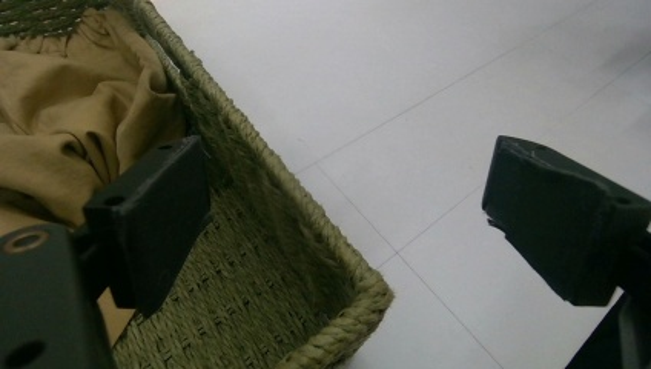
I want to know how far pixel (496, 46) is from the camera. 362 mm.
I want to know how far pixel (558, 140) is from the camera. 290 mm.
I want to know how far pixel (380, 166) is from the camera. 262 mm.
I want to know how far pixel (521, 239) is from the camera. 85 mm.
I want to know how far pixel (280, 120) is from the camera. 284 mm.
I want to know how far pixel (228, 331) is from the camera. 186 mm.
